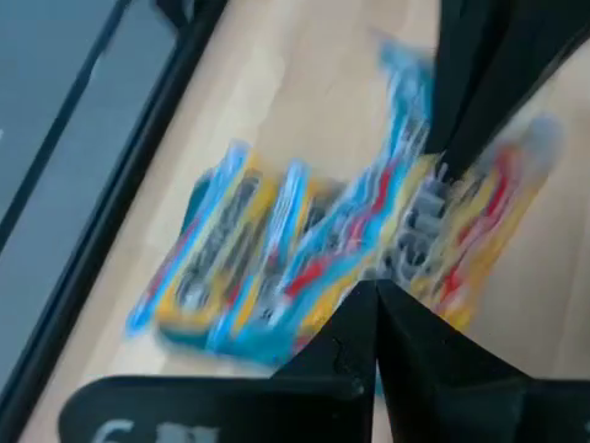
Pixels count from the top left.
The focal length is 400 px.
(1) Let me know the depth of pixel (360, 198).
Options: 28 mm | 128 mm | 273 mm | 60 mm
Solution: 128 mm
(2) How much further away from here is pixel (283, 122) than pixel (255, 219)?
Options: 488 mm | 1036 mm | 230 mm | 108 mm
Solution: 108 mm
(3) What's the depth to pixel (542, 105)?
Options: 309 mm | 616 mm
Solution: 309 mm
